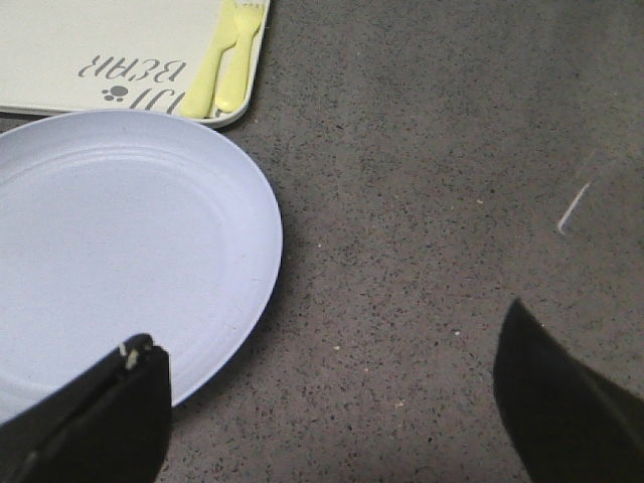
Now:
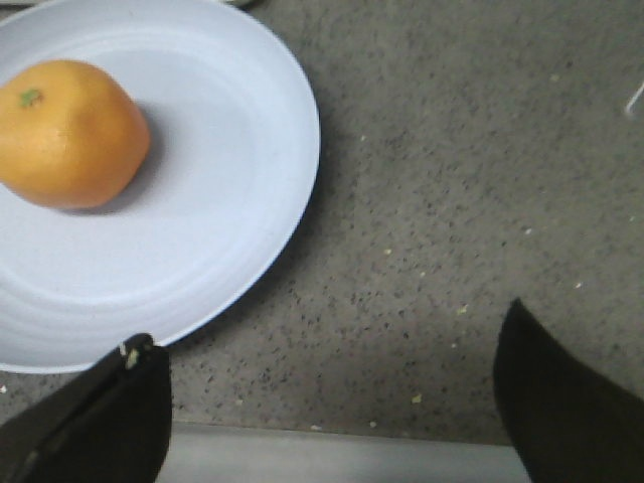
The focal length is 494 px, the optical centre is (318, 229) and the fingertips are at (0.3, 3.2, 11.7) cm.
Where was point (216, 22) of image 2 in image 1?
[198, 141]
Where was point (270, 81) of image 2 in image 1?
[242, 192]
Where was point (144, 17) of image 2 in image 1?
[135, 133]
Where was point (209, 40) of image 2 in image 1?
[191, 155]
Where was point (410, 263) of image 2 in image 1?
[355, 359]
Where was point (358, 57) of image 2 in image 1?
[319, 176]
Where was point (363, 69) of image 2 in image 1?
[322, 186]
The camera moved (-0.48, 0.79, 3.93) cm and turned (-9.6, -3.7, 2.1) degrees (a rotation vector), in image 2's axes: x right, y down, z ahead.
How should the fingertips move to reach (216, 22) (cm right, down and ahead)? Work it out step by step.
Same point in image 1: (198, 141)
Lens distortion: small
Corrected for the turn = (198, 141) rotated by (9.6, 3.7, -2.1) degrees = (222, 58)
Disparity in y = 58 - 22 = 36 px
Pixels from centre = 58 - 229 = -171 px
Depth = (focal length · move down - pixels from centre · move ahead) / disparity = (494 · 0.79 - (-171) · 3.93) / 36 = (390.26 - (-672.03)) / 36 = 1062.29 / 36 = 29.5 cm
Right of the camera = (x - centre x) · depth / focal length = (216 - 318) · 29.5 / 494 = -6.1 cm
Down from the camera = (y - centre y) · depth / focal length = (22 - 229) · 29.5 / 494 = -12.4 cm
Offset = (right, down, depth) - fingertips = (-6.1, -12.4, 29.5) - (0.3, 3.2, 11.7) = (-6.4, -15.6, 17.8) cm
Between the fingers? no
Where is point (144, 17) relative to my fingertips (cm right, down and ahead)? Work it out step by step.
Same point in image 1: (135, 133)
Lens distortion: small
Corrected for the turn = (135, 133) rotated by (9.6, 3.7, -2.1) degrees = (158, 53)
Disparity in y = 53 - 17 = 36 px
Pixels from centre = 53 - 229 = -176 px
Depth = (focal length · move down - pixels from centre · move ahead) / disparity = (494 · 0.79 - (-176) · 3.93) / 36 = (390.26 - (-691.68)) / 36 = 1081.94 / 36 = 30.1 cm
Right of the camera ≈ -10.5 cm
Down from the camera ≈ -12.7 cm
Offset = (right, down, depth) - fingertips = (-10.5, -12.7, 30.1) - (0.3, 3.2, 11.7) = (-10.8, -15.9, 18.4) cm
Between the fingers? no
